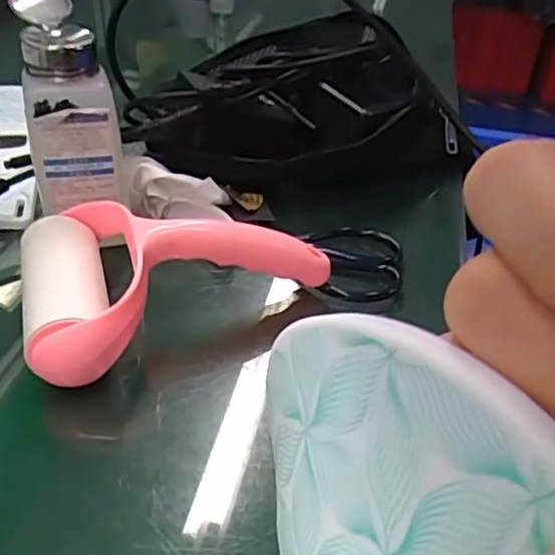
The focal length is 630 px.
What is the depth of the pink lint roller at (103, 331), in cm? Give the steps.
Edges: (26, 366), (311, 245)
Actual size: about 17.9 cm
Size in pixels = sqrt((311 - 26)^2 + (366 - 245)^2) = 310 px
Depth = focal length * actual size / size in pixels = 630 * 17.9 / 310 = 36.4 cm
